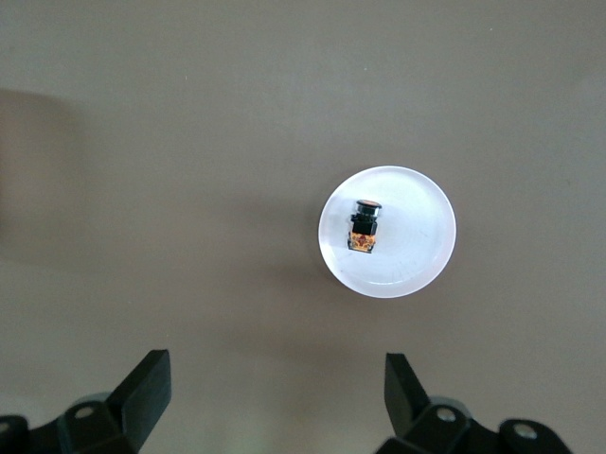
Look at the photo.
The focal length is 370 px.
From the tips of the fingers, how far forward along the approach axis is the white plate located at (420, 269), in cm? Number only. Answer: 35
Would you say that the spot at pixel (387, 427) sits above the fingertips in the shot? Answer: no
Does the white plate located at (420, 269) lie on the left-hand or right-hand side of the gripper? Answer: right
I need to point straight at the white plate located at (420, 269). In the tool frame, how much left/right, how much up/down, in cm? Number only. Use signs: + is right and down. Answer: +18, +4
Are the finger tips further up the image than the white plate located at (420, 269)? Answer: no
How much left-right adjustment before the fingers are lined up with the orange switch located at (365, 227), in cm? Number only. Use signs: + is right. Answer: +9
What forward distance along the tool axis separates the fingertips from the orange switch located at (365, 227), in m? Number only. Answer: 0.33
